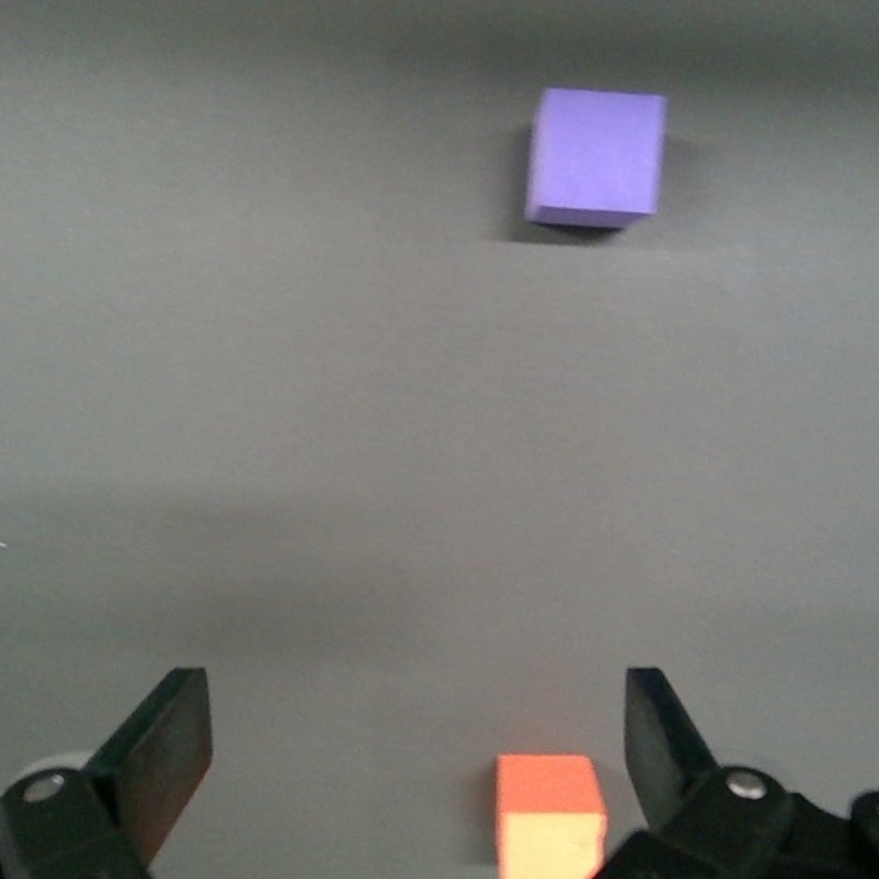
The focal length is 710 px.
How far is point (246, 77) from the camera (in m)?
0.42
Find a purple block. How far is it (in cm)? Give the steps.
Position in the image: (597, 141)
Endpoints: (590, 226), (601, 93)
Size in pixels = √((601 - 590)² + (226 - 93)²) = 133 px
True size ≈ 6.9 cm
Depth = focal length · true size / size in pixels = 710 · 6.9 / 133 = 36.8 cm
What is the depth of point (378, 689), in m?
0.48
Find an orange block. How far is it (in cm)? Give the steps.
Position in the image: (552, 819)
Endpoints: (497, 816), (605, 816)
Size in pixels = 605 - 497 = 108 px
True size ≈ 6.6 cm
Depth = focal length · true size / size in pixels = 710 · 6.6 / 108 = 43.4 cm
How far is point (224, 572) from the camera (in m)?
0.47
